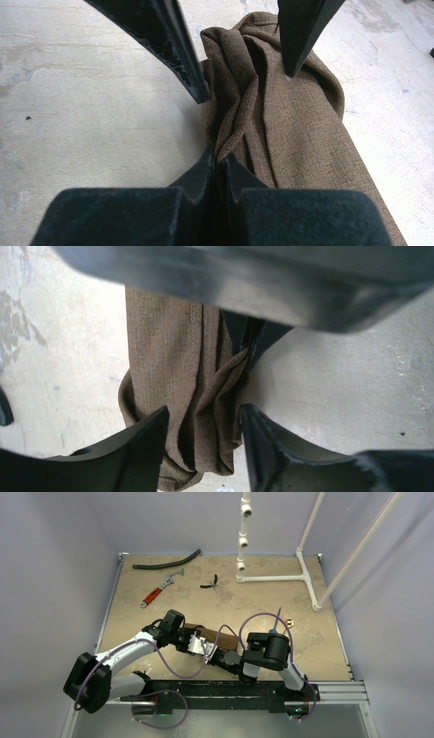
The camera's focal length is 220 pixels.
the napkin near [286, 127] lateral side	right
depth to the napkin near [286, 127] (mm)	162
